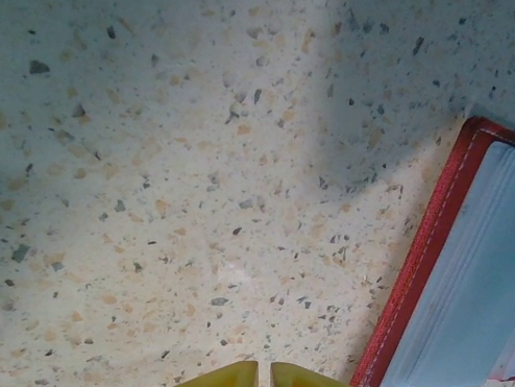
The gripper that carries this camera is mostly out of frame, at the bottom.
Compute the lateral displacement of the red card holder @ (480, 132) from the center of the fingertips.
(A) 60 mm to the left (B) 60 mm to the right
B

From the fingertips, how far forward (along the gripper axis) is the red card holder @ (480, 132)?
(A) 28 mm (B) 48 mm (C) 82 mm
B

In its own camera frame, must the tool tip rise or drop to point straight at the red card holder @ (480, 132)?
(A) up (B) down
A

